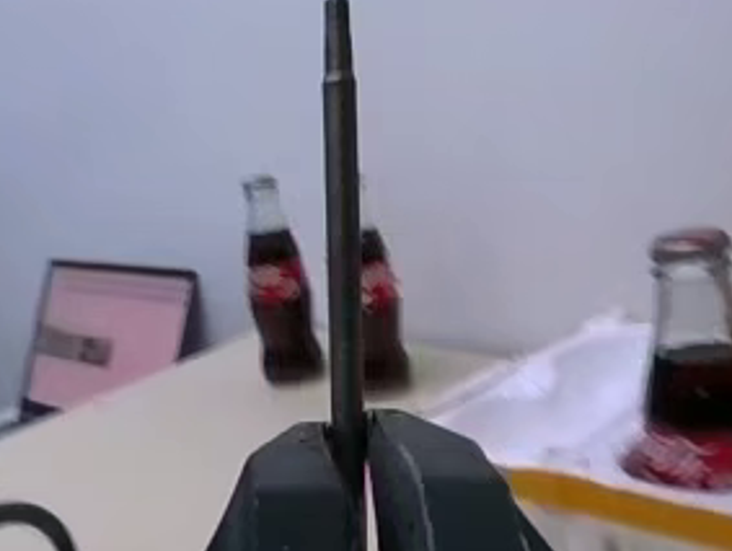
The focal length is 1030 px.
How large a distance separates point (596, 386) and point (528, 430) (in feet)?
0.155

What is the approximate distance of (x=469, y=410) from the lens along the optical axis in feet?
1.641

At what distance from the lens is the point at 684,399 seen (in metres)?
0.397

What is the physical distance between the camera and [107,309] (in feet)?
3.806

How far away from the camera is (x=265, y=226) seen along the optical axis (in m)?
0.829

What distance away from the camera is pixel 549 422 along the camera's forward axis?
1.576ft

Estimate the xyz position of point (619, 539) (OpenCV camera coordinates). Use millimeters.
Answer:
(97, 101, 393)

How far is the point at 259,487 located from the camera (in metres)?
0.077

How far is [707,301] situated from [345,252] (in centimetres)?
32.5

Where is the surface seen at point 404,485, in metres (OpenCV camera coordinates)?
(0.003, 0.016, 0.080)

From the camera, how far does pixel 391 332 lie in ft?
2.497

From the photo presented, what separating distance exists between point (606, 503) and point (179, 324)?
0.730 m

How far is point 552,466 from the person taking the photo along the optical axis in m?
0.413

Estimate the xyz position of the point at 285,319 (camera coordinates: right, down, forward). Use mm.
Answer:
(-64, 36, 814)

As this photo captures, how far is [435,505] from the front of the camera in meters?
0.076
